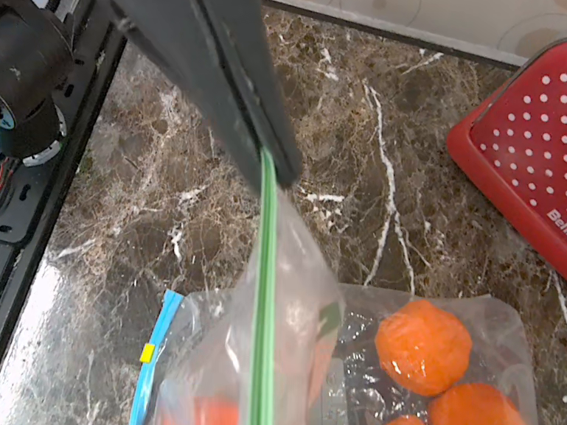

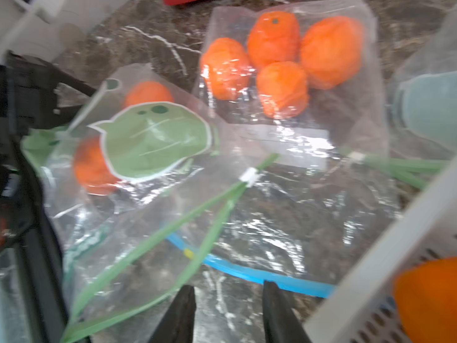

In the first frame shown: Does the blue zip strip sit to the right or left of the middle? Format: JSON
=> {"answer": "left"}
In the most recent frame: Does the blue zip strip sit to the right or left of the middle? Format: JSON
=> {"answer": "right"}
